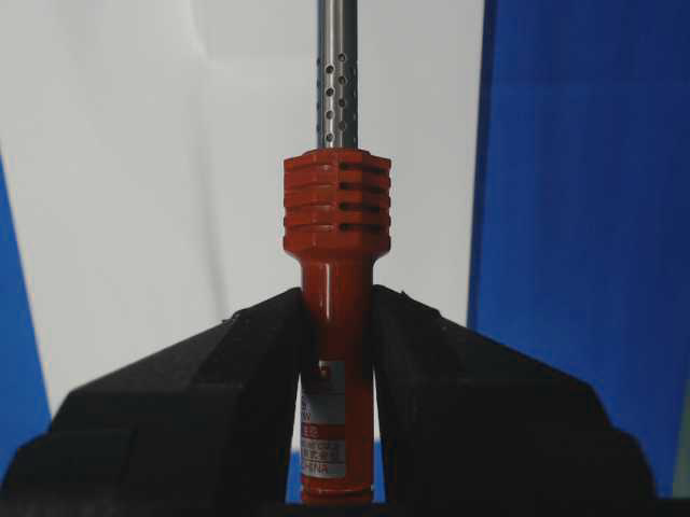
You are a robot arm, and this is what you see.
the spot at (307,96) depth (inches) ... 13.4
depth of the spot at (216,124) (inches) ... 13.2
the spot at (564,137) depth estimate (inches) ... 14.8
estimated depth of the spot at (100,85) (inches) ... 12.6
the spot at (591,162) depth (inches) ... 15.1
depth at the spot at (447,198) (inches) ... 14.7
the spot at (671,144) camera distance (inches) ... 15.4
